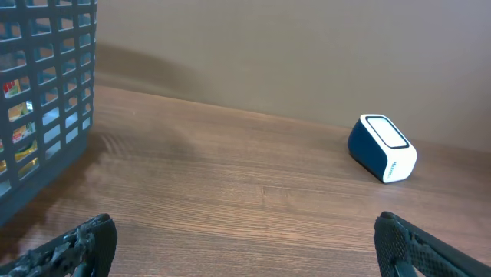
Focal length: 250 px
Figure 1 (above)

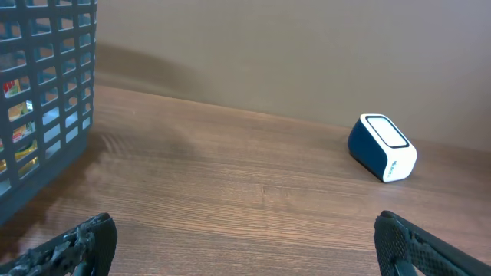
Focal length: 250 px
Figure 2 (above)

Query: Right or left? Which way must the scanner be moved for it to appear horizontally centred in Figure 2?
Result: Left.
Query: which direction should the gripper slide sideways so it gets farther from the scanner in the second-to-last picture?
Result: Left.
